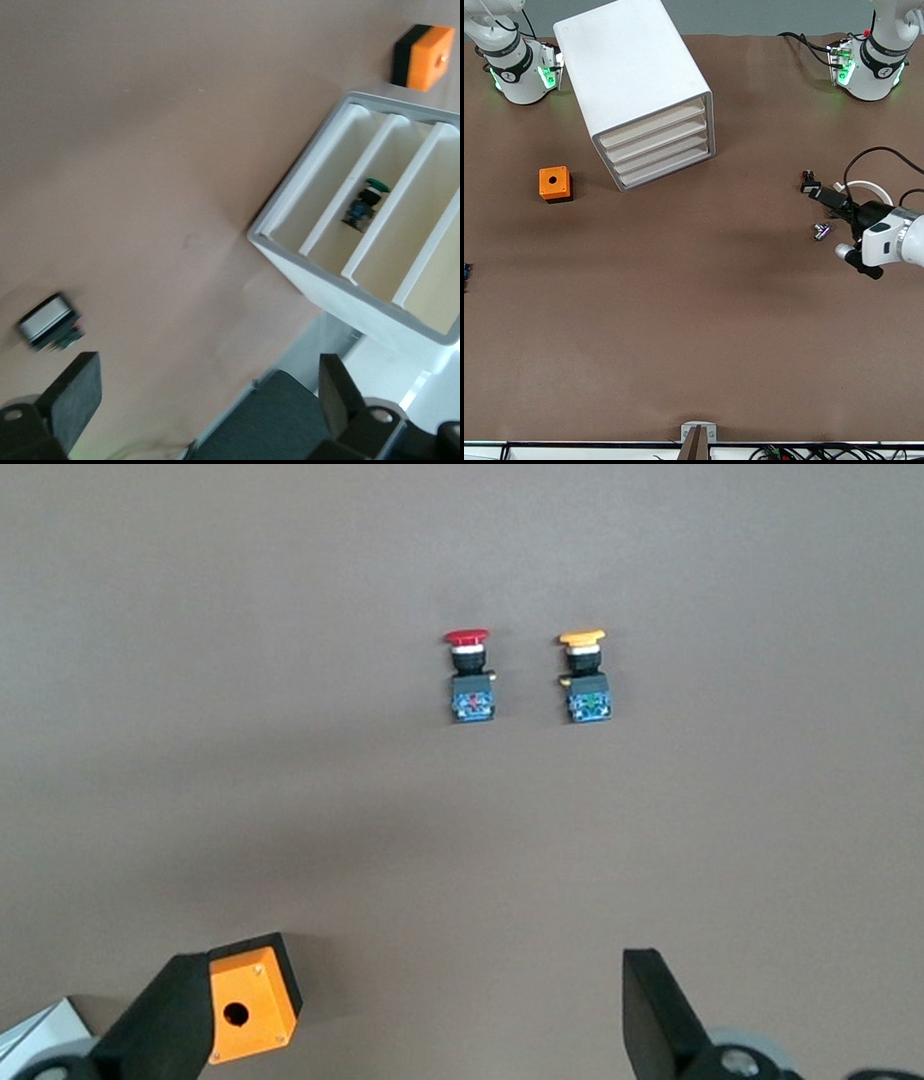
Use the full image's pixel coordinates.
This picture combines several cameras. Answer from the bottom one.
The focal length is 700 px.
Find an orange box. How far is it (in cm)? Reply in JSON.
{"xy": [252, 1001], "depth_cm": 58.7}
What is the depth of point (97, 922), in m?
0.641
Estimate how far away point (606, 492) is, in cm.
59.9
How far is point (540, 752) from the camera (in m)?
0.627
